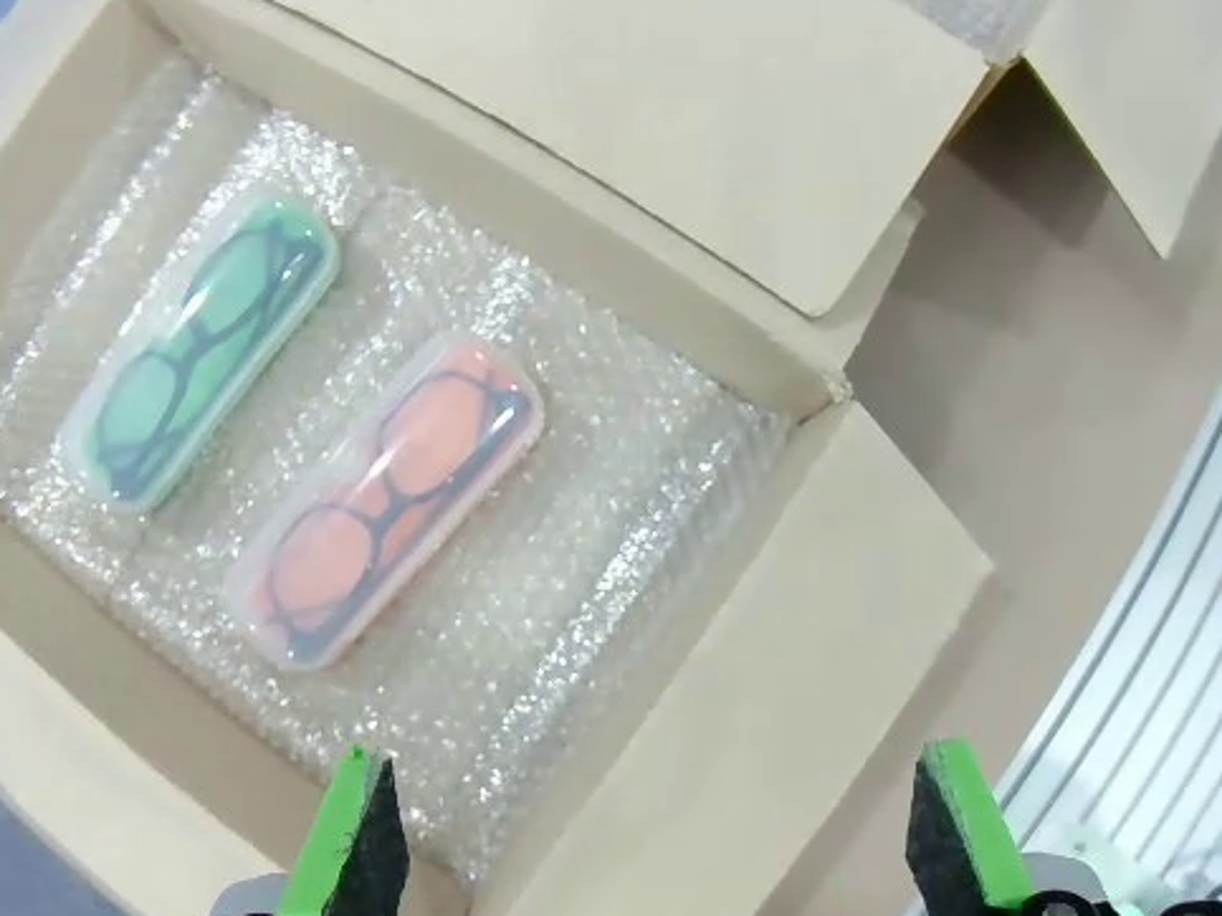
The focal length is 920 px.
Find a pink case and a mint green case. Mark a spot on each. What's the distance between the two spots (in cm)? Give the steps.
Pink case: at (393, 502), depth ≈ 40.2 cm
Mint green case: at (203, 350), depth ≈ 38.0 cm
Offset in the image plane ≈ 11.0 cm
Depth offset = 40.2 − 38.0 = 2.2 cm
Distance = √(offset in the image plane² + depth offset²) = √(11.0² + 2.2²) = 11.2 cm
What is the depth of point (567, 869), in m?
0.288
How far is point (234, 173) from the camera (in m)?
0.405
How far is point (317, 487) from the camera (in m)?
0.402
